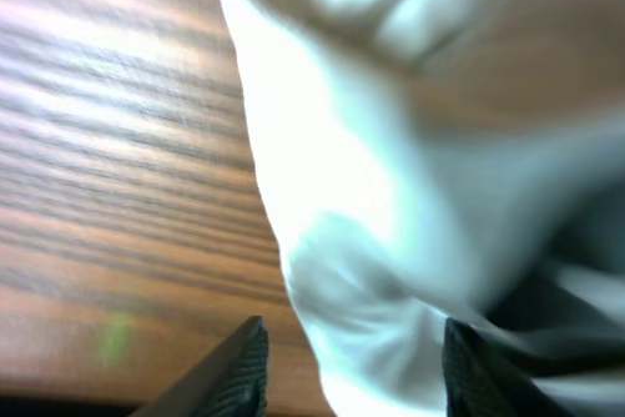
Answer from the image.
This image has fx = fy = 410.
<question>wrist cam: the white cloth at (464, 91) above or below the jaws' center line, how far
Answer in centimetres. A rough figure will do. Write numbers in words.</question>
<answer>five centimetres up</answer>
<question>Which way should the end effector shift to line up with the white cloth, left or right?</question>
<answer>right</answer>
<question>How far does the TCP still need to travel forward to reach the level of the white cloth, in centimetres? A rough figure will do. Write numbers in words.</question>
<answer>three centimetres</answer>
